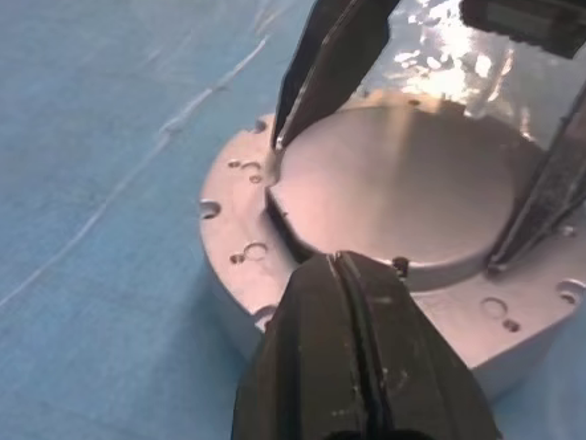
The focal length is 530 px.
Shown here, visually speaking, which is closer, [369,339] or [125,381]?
[369,339]

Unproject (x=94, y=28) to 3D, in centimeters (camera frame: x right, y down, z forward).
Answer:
(-10.2, -9.9, 26.4)

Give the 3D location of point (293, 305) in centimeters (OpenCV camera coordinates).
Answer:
(0.0, 1.3, 7.9)

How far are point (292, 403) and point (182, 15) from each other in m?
0.26

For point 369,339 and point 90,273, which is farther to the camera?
point 90,273

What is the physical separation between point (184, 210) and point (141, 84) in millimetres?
86

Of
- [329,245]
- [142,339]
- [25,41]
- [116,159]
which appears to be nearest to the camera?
[329,245]

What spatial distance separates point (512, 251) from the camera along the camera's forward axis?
10.8cm

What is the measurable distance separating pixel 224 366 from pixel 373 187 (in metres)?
0.06

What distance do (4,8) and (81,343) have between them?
9.40 inches

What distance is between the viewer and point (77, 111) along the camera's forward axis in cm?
21.0

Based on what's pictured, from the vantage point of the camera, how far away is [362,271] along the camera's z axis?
90 millimetres

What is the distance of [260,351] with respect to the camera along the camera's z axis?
0.251ft

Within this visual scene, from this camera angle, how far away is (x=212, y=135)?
0.20 m

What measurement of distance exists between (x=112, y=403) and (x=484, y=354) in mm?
85

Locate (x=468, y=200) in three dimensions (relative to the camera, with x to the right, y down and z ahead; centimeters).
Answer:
(4.0, -0.4, 11.9)

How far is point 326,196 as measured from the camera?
0.12 m

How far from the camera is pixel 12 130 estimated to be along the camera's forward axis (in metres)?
0.20

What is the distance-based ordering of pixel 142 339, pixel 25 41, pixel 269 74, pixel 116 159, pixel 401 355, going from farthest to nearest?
pixel 25 41 → pixel 269 74 → pixel 116 159 → pixel 142 339 → pixel 401 355

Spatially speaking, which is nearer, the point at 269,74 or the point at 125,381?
the point at 125,381

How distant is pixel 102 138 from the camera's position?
198mm

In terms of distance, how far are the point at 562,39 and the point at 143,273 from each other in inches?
5.20

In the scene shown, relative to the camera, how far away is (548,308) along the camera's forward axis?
10.6 centimetres
